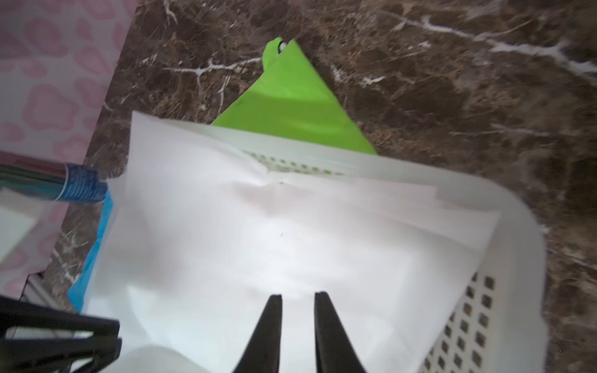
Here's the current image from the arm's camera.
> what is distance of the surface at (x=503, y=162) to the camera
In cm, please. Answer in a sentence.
The camera sees the surface at (x=503, y=162) at a depth of 21.6 cm.
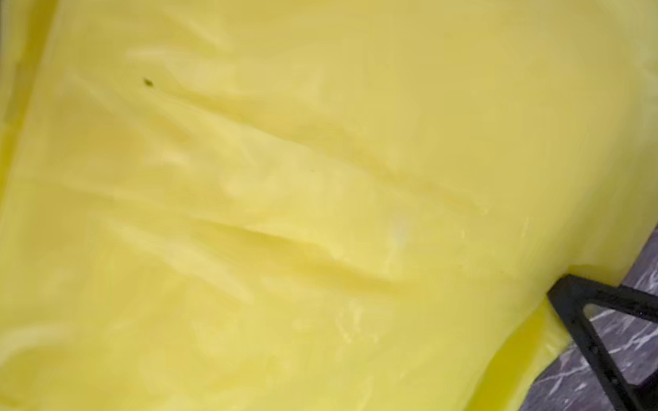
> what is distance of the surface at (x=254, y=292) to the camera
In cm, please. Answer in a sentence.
The camera sees the surface at (x=254, y=292) at a depth of 15.6 cm.
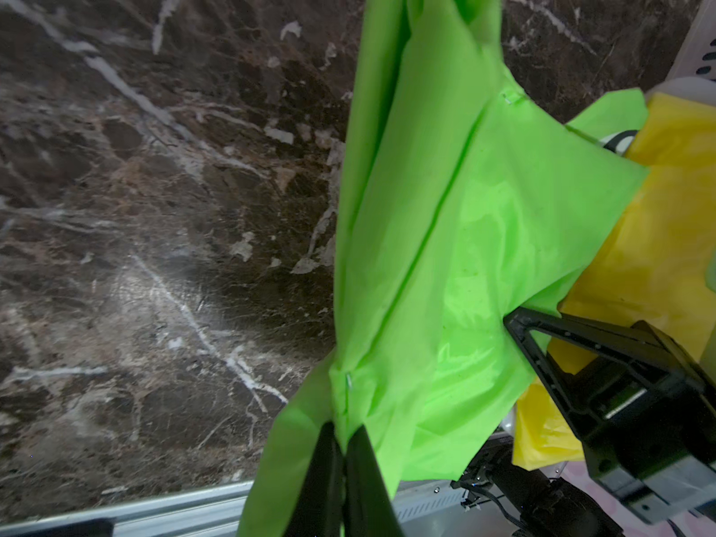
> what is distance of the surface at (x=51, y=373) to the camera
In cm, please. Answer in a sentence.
The camera sees the surface at (x=51, y=373) at a depth of 16.7 cm.
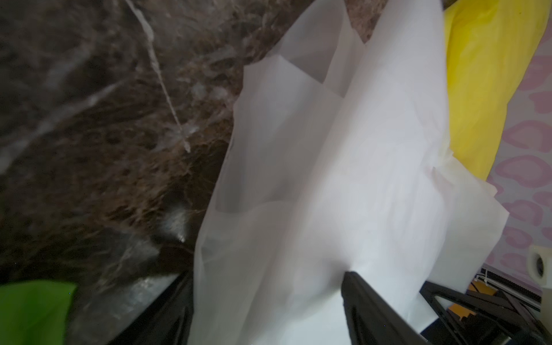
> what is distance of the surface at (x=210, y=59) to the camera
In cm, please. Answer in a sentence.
The camera sees the surface at (x=210, y=59) at a depth of 7.6 cm.
